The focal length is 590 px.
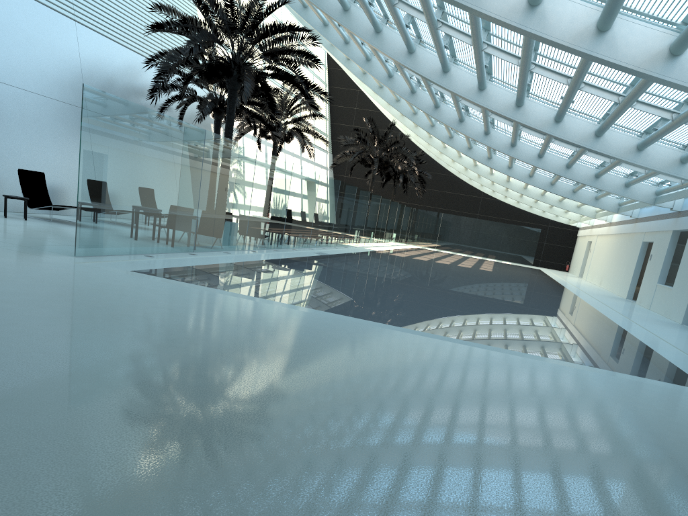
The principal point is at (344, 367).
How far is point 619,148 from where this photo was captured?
13243mm

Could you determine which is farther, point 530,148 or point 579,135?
point 530,148

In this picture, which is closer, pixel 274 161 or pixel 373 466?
pixel 373 466

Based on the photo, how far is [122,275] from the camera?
858cm

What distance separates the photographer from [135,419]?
354 centimetres

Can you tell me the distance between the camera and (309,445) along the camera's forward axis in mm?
3597

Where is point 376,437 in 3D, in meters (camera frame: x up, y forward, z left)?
(-0.47, 3.92, -0.22)

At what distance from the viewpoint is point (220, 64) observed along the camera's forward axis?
49.0 feet

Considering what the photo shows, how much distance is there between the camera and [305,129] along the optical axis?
89.0 feet

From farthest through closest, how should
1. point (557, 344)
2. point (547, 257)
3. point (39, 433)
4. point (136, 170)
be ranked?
1. point (547, 257)
2. point (136, 170)
3. point (557, 344)
4. point (39, 433)

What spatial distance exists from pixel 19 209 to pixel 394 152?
22.9 metres

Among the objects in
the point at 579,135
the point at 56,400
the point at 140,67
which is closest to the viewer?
the point at 56,400

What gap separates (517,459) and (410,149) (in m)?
43.5

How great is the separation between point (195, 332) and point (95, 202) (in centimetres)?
527

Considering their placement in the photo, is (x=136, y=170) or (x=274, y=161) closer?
(x=136, y=170)

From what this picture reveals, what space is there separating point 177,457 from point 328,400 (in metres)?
1.58

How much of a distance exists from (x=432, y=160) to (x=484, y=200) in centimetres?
493

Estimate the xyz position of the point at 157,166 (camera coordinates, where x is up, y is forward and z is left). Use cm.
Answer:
(384, 1125, 358)

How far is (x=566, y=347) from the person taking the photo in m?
9.19

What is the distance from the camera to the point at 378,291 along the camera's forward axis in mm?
12360

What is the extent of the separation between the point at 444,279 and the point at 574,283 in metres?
13.4

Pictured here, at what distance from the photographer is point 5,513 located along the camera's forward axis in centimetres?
239

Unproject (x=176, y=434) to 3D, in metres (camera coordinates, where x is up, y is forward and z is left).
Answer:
(-0.39, 3.42, 0.98)
